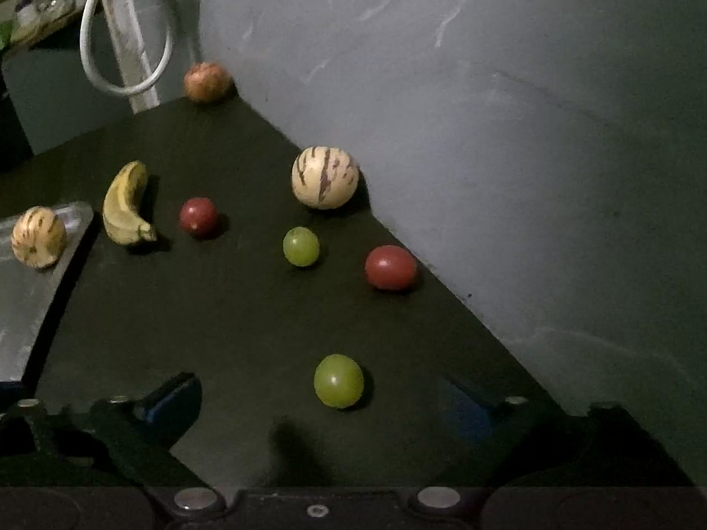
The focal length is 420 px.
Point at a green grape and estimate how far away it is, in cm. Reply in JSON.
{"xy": [299, 243], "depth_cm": 27.4}
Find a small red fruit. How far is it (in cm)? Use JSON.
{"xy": [391, 268], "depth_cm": 24.9}
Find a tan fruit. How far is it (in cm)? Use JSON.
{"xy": [40, 233], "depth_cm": 28.6}
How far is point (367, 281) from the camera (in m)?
0.273
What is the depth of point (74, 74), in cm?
93.6
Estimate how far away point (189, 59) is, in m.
0.756
